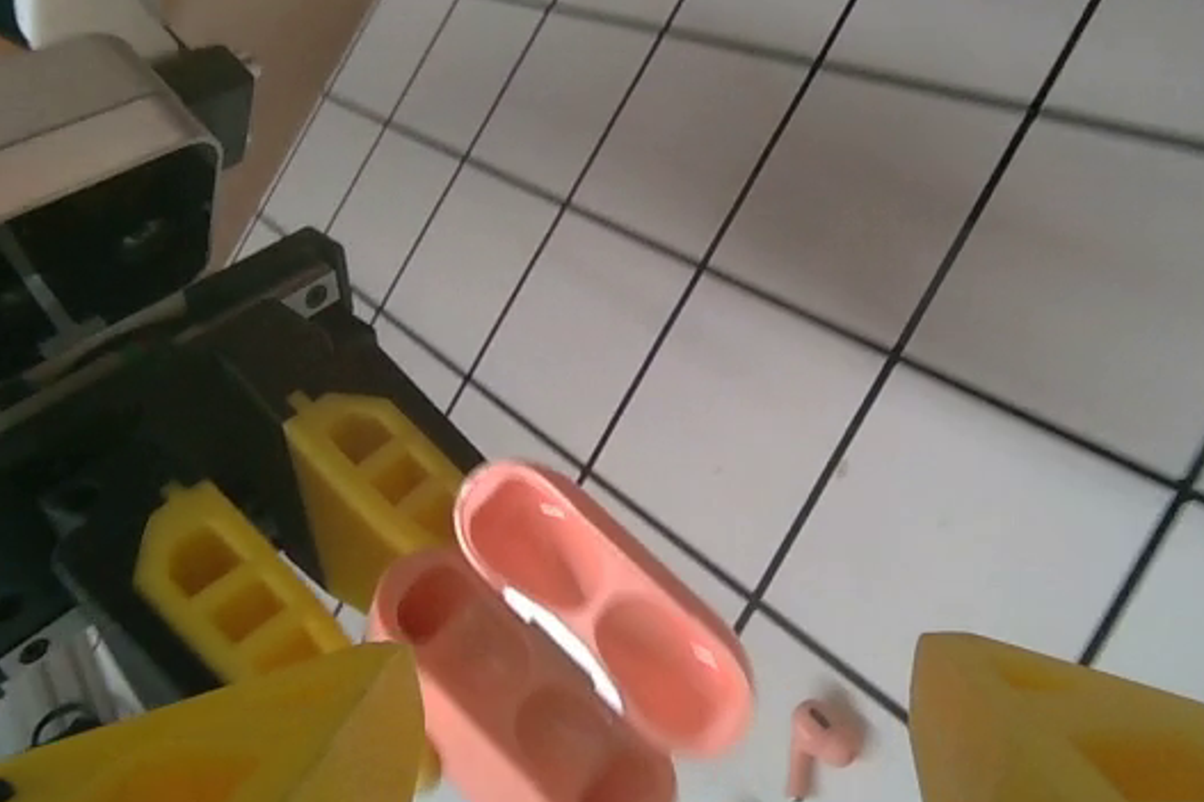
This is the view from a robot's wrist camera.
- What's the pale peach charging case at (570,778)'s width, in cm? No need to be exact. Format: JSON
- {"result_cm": 6}
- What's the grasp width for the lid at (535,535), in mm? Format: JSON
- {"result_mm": 19}
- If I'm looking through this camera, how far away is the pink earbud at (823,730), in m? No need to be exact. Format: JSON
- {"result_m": 0.28}
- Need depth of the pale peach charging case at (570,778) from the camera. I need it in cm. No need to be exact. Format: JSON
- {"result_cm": 14}
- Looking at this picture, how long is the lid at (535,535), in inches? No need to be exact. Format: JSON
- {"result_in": 2}
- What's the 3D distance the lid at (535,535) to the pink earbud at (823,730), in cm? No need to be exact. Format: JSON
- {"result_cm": 17}
